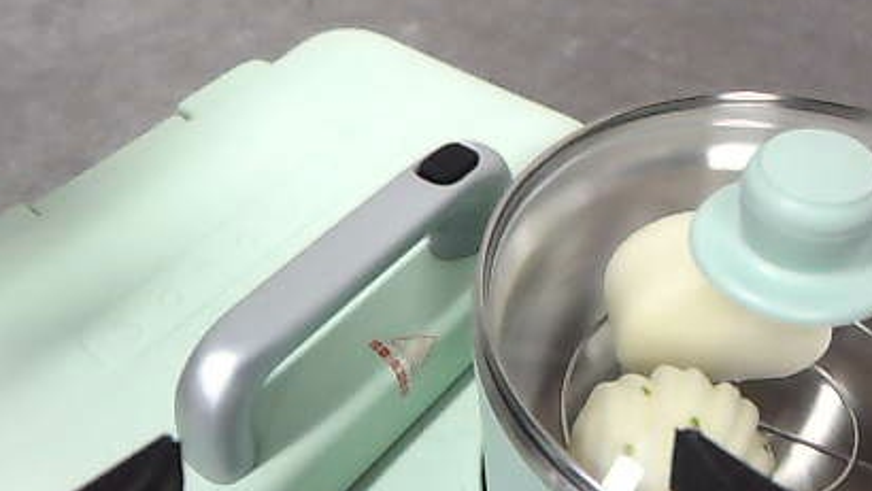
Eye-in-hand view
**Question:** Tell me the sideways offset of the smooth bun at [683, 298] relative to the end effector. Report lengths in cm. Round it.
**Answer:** The left-right offset of the smooth bun at [683, 298] with respect to the end effector is 7 cm right.

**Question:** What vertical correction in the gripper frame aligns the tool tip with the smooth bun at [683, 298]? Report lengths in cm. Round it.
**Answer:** In the gripper frame, the vertical correction needed to align with the smooth bun at [683, 298] is 5 cm down.

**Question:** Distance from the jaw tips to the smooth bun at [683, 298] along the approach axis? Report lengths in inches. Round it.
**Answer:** Projected onto the approach axis, the distance from the fingertips to the smooth bun at [683, 298] comes to 6 in.

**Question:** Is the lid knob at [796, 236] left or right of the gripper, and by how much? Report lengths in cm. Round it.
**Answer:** Relative to the jaws, the side-to-side position of the lid knob at [796, 236] is 8 cm right.

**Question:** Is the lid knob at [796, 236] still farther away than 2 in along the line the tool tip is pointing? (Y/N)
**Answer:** Y

